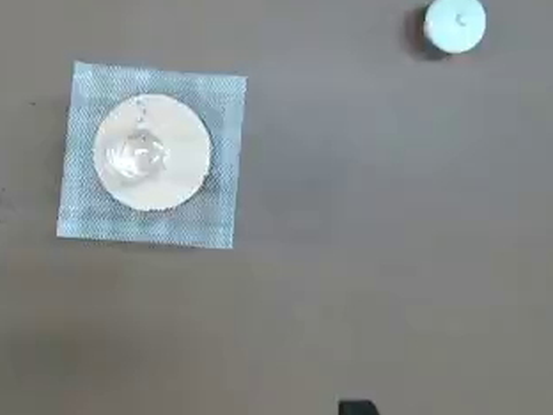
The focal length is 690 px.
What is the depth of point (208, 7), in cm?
62.0
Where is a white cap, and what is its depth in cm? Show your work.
Location: (454, 16)
Edge pixels: (433, 45), (478, 0)
Span in pixels = √((478 - 433)² + (45 - 0)²) = 64 px
True span ≈ 5.4 cm
Distance = focal length × true span / span in pixels = 690 × 5.4 / 64 = 58.2 cm
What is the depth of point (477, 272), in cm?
61.6
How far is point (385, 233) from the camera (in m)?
0.617
